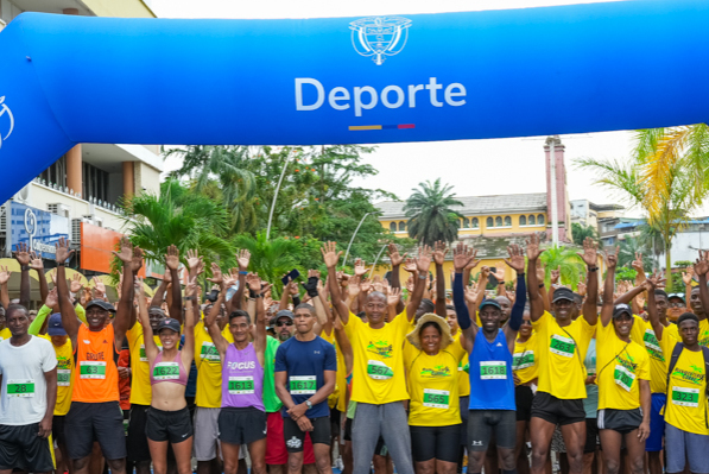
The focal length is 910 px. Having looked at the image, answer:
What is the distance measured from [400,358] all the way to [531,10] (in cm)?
294

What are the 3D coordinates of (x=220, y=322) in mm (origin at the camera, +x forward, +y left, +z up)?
(8359, 1229, -787)

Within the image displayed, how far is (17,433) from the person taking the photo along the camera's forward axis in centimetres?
741

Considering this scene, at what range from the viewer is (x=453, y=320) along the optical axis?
29.1 feet

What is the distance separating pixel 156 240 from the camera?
19.3m

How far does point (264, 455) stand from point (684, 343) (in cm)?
365

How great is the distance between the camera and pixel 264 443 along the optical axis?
748cm

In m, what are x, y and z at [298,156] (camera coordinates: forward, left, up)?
(42.03, 2.54, 3.68)

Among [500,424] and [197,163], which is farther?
[197,163]

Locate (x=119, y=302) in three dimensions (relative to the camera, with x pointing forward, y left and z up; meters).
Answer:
(8.03, 2.06, -0.58)

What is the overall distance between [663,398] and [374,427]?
2.66 m

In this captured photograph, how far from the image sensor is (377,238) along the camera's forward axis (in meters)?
51.7

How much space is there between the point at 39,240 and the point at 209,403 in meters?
14.0

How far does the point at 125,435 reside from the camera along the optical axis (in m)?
8.15

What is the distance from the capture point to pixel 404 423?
740 cm

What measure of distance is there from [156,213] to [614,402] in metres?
13.4

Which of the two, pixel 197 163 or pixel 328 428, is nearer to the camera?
pixel 328 428

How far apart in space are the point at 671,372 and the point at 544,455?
1309 millimetres

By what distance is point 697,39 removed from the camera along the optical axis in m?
6.66

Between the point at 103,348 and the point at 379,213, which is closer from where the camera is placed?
the point at 103,348

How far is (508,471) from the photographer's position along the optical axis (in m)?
7.41
